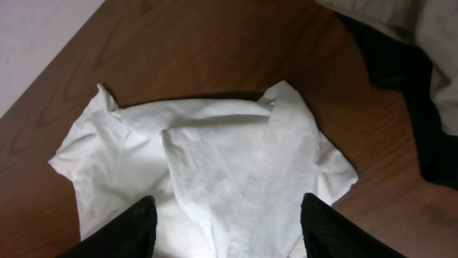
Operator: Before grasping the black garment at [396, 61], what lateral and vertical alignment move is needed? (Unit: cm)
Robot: Right 16.5 centimetres, then up 3.7 centimetres.
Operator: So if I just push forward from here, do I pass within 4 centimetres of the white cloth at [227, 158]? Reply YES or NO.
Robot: NO.
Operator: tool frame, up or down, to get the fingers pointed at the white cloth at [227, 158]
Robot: Down.
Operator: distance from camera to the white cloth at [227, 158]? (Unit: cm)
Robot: 26.6 centimetres.
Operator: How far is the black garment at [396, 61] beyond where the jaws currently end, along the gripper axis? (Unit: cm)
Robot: 16.1 centimetres.
